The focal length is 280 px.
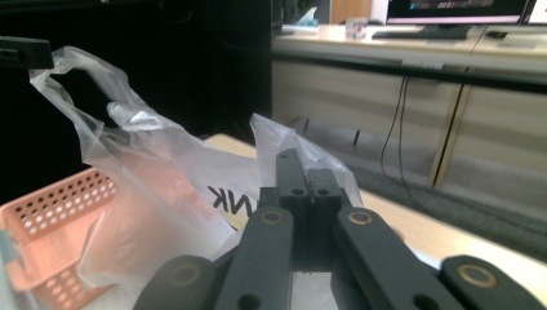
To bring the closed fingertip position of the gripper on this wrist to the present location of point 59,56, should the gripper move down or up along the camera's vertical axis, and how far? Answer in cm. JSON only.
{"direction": "up", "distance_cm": 9.6}

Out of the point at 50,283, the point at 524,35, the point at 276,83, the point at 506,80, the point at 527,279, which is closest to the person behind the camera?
the point at 50,283

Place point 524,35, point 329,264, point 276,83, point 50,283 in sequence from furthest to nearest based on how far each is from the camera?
point 276,83 → point 524,35 → point 50,283 → point 329,264

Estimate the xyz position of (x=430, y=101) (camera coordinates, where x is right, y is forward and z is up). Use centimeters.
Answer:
(76.4, 134.8, 26.2)

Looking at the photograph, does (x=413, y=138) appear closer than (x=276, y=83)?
Yes

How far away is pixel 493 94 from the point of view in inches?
46.67

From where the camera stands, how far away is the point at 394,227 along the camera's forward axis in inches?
18.88

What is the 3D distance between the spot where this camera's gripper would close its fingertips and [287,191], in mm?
28

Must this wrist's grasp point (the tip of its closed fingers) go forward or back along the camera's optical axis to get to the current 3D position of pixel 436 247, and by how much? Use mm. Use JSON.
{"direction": "forward", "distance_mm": 327}

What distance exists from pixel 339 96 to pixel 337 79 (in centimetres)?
9.9

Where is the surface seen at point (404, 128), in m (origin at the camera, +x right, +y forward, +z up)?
(0.705, 1.489, 0.144)

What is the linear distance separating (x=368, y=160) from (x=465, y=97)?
68.4 centimetres

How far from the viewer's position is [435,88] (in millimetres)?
1310

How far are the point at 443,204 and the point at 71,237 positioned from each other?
1567 millimetres

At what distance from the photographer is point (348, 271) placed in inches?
2.70

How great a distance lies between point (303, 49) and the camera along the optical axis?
5.266 ft

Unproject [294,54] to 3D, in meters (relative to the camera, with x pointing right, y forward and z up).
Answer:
(0.105, 1.308, 0.471)

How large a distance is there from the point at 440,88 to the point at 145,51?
4.571ft

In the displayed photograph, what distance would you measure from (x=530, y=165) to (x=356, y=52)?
0.931 m

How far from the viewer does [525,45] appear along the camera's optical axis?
112.9 cm

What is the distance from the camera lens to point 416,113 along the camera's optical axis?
1.414 metres

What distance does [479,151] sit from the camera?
1318 millimetres

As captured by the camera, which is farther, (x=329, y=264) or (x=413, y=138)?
(x=413, y=138)

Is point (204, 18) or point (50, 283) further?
point (204, 18)

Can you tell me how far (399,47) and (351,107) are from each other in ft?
1.343

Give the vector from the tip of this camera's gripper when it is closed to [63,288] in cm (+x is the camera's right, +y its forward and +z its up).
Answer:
(-26.9, 23.4, -15.8)

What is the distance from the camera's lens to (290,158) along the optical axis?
0.387 ft
